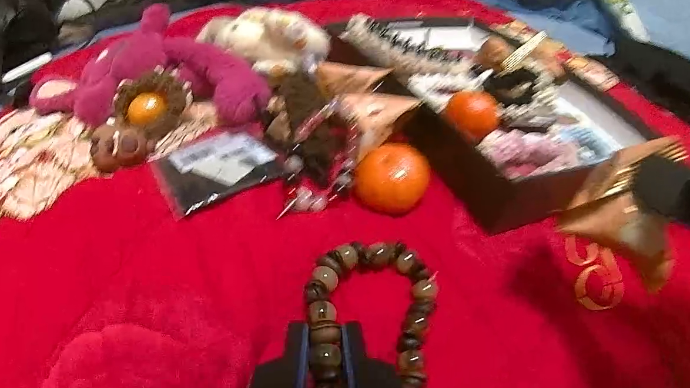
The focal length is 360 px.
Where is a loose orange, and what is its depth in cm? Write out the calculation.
Position in the image: (392, 178)
Endpoints: (360, 163), (424, 195)
Apparent size = √((424 - 360)² + (195 - 163)²) = 72 px
Physical size ≈ 3.9 cm
Depth = focal length · physical size / apparent size = 360 · 3.9 / 72 = 19.5 cm
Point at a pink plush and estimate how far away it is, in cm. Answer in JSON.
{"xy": [186, 73], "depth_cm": 27.1}
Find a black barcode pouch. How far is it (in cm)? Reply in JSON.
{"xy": [218, 165], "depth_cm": 20.8}
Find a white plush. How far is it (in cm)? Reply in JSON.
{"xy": [271, 33], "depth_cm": 26.6}
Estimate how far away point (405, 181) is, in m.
0.182
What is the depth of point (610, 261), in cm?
16.2
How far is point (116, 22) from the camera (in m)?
0.677
